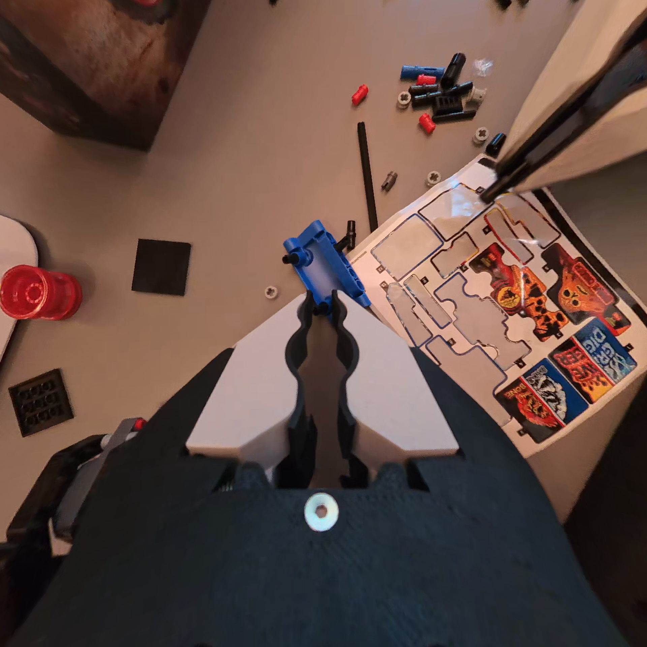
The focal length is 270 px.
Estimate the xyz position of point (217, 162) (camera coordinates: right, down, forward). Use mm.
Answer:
(-66, -100, 168)

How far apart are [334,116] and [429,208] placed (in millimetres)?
81

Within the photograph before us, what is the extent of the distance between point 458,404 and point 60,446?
0.22 metres

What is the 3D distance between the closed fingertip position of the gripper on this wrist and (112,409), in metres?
0.14

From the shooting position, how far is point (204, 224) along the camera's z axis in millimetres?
167

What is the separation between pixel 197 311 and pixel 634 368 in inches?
9.43

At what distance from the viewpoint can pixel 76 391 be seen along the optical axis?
16.7 centimetres

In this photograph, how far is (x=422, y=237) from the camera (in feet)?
0.49

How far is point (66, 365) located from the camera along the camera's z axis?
0.17 metres

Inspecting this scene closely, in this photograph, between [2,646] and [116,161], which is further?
[116,161]

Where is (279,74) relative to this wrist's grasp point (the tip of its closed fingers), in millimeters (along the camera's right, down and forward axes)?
(-27, -138, 16)

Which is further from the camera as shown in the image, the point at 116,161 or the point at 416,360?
the point at 116,161

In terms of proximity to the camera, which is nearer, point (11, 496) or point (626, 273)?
point (626, 273)

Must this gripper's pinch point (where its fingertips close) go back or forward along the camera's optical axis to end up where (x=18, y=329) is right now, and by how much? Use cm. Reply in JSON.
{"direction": "forward", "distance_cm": 2.0}

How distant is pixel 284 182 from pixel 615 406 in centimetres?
22.0

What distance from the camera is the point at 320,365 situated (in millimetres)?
157

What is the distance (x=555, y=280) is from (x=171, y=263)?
0.22 metres

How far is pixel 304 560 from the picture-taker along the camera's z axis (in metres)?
0.04

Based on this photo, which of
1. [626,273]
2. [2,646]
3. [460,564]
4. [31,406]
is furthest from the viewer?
[31,406]

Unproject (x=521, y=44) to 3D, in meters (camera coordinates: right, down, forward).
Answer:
(0.114, -0.161, 0.156)

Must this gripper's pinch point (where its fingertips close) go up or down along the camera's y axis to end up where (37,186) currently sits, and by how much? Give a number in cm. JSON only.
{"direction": "up", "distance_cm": 7.3}

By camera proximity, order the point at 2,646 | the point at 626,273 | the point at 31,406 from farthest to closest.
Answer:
the point at 31,406, the point at 626,273, the point at 2,646

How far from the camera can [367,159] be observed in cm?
15.6

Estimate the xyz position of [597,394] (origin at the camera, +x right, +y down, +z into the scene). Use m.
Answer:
(0.141, 0.036, 0.140)

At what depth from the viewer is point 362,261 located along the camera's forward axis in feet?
0.51

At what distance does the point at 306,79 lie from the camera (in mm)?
166

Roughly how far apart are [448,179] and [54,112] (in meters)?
0.23
